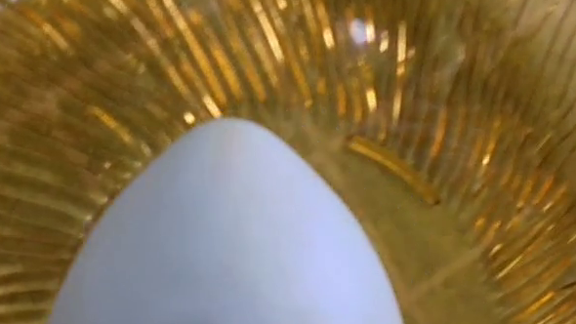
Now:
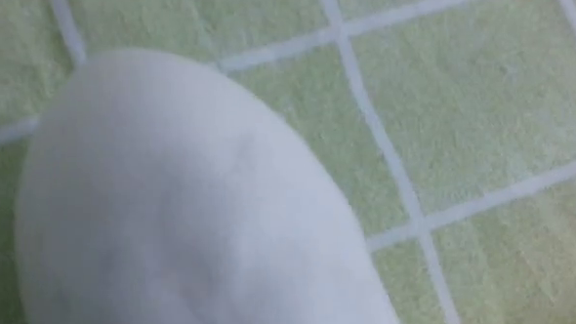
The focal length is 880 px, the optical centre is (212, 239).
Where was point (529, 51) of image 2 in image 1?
out of view
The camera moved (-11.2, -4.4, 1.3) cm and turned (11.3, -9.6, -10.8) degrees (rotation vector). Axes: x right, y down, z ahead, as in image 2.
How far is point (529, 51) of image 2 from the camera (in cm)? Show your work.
Same point in image 1: out of view, so can't triangulate
Depth ≈ 18.3 cm
